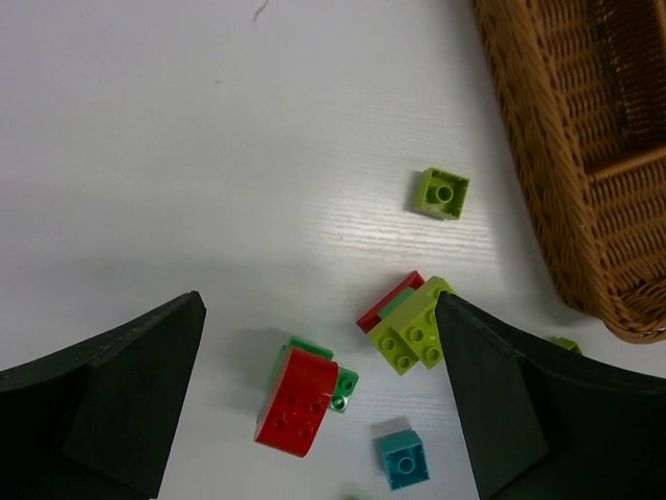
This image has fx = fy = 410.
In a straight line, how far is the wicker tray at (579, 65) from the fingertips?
12.4 in
